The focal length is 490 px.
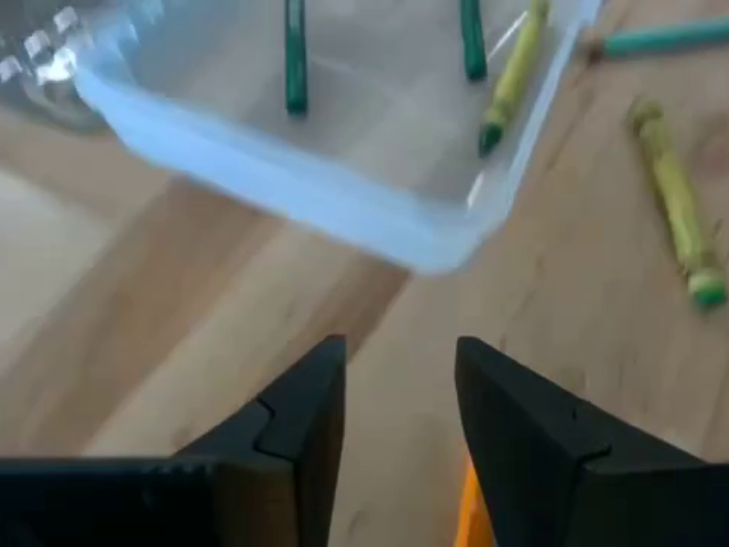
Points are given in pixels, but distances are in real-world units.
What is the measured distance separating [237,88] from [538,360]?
0.139m

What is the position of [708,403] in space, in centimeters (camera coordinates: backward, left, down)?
(-12.7, -9.0, 3.4)

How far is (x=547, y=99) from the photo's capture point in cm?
18.0

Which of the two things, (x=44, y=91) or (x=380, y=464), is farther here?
(x=44, y=91)

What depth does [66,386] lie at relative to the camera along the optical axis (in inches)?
5.19

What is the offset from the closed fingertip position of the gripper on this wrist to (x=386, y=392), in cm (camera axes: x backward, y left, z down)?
(-2.1, 0.4, 1.1)

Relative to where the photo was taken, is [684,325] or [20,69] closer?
[684,325]

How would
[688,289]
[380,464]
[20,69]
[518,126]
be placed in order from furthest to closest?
[20,69] → [518,126] → [688,289] → [380,464]

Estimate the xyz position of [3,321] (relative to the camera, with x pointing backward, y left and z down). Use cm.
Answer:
(-14.2, 10.5, 1.4)

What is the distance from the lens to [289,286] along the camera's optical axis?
145mm

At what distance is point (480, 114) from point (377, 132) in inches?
1.48

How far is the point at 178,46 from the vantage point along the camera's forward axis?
191mm

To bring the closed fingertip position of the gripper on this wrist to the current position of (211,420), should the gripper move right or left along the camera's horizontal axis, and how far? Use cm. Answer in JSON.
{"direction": "left", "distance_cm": 5.0}

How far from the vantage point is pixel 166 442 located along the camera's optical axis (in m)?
0.124

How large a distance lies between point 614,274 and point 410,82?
0.099m

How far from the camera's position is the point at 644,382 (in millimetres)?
130

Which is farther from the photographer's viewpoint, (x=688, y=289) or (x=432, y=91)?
(x=432, y=91)

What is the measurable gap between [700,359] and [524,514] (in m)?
0.091

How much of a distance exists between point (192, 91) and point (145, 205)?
49 millimetres

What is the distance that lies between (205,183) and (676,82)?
17.6cm

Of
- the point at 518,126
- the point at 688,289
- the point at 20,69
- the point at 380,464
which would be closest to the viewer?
the point at 380,464

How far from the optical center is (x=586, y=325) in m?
0.138

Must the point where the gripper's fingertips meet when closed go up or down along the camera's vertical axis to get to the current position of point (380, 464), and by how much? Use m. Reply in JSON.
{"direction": "down", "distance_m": 0.027}

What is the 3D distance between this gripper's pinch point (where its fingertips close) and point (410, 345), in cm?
2.7

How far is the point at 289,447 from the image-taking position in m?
0.060

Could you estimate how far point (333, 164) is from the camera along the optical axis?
0.529 feet

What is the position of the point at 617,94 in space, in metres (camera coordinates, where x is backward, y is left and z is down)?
(-0.180, -0.093, -0.066)
